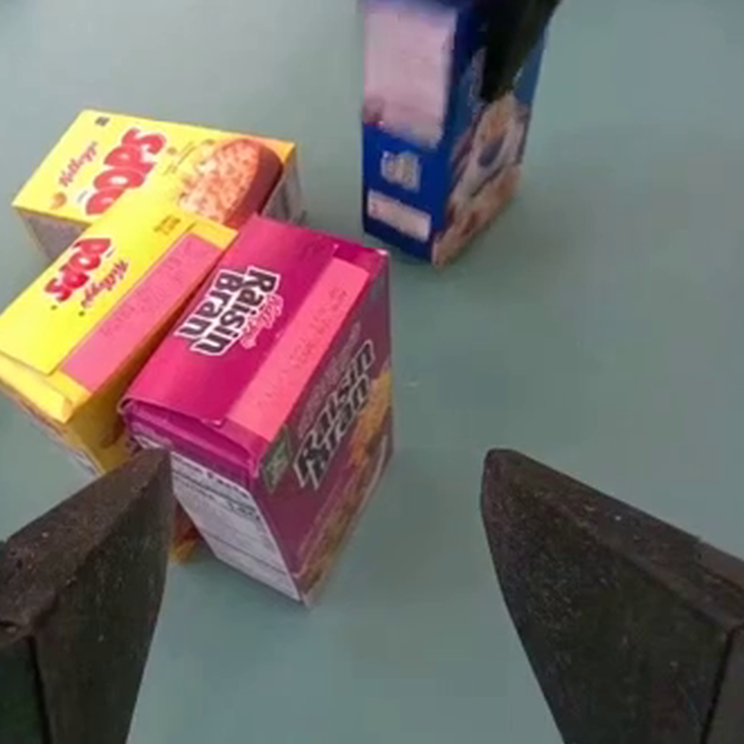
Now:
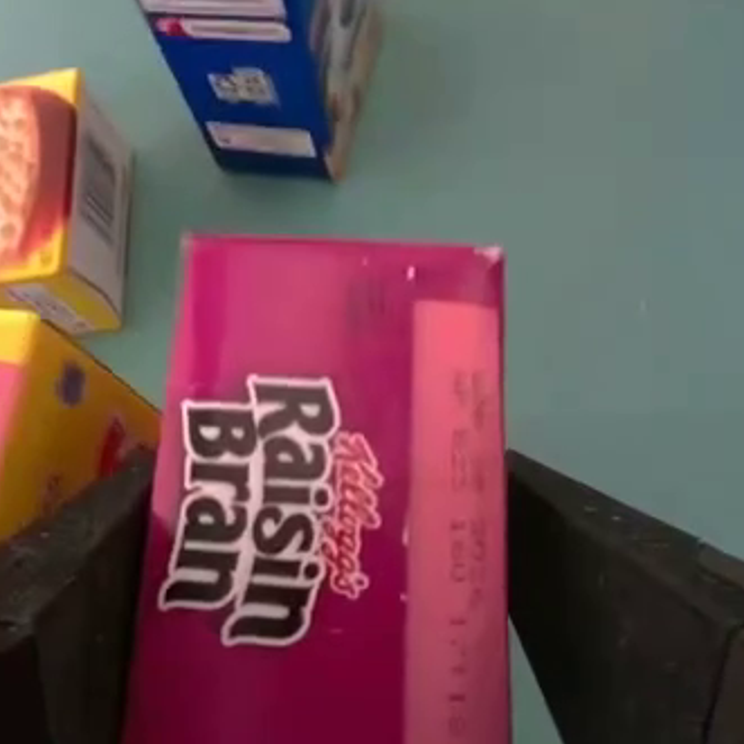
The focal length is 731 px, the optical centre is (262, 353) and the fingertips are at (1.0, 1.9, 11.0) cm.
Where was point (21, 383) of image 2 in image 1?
[220, 258]
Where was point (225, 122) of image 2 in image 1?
[380, 193]
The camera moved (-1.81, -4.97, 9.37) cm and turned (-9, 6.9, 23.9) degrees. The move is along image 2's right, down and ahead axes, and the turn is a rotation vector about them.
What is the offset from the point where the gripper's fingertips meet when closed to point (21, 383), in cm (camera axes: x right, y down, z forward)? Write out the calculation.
In image 1: (220, 258)
Lens distortion: small
Corrected for the turn = (220, 258) rotated by (9, -6.9, -23.9) degrees = (69, 184)
Shift in y = 184 - 383 = -199 px
Pixels from centre = 184 - 353 = -169 px
Depth = (focal length * move down - pixels from centre * move ahead) / shift = (731 * (-4.97) - (-169) * 9.37) / (-199) = (-3633.07 - (-1583.53)) / (-199) = -2049.54 / (-199) = 10.3 cm
Right of the camera = (x - centre x) * depth / focal length = (21 - 262) * 10.3 / 731 = -3.4 cm
Down from the camera = (y - centre y) * depth / focal length = (383 - 353) * 10.3 / 731 = 0.4 cm
From the fingertips = (right, down, depth) - fingertips = (-3.4, 0.4, 10.3) - (1.0, 1.9, 11.0) = (-4.4, -1.5, -0.7) cm
Between the fingers? maybe
